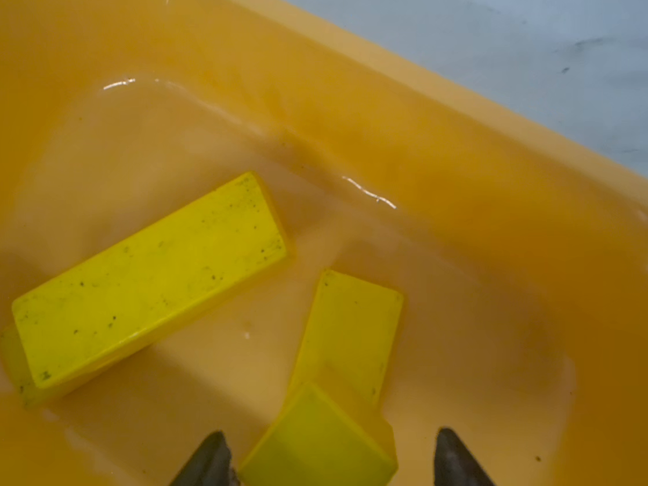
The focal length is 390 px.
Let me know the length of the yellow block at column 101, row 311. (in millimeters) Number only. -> 90
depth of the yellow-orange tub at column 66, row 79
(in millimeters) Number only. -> 154
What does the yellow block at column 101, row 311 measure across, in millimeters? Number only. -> 31
